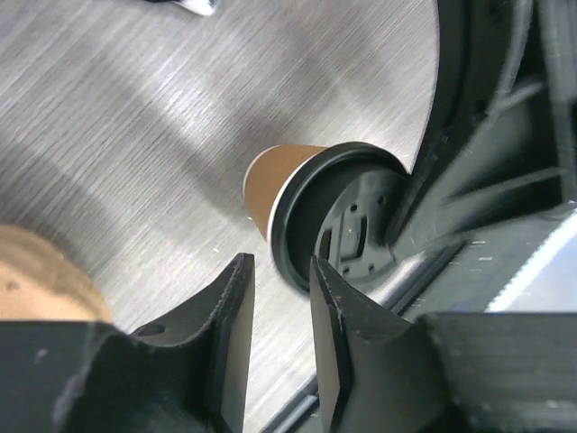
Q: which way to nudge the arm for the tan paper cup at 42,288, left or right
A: left
